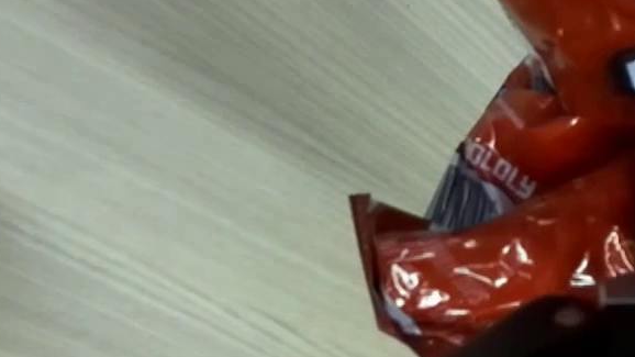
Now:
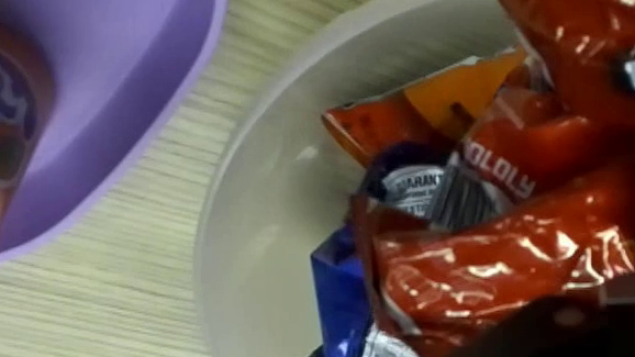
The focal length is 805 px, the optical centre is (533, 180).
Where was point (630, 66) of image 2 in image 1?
moved
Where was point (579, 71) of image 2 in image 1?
moved
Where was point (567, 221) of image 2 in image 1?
moved
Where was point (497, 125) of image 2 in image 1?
moved
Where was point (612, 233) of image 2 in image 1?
moved
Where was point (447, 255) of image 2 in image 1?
moved
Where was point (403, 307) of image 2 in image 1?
moved
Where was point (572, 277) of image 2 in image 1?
moved
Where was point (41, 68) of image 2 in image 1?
out of view
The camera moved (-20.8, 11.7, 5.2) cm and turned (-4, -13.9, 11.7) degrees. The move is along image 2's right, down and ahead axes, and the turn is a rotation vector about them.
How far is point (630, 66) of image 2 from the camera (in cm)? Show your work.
Match in image 1: it moved, so can't triangulate
Estimated depth ~ 14.4 cm
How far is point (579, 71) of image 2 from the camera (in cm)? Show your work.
Match in image 1: it moved, so can't triangulate
Estimated depth ~ 14.7 cm
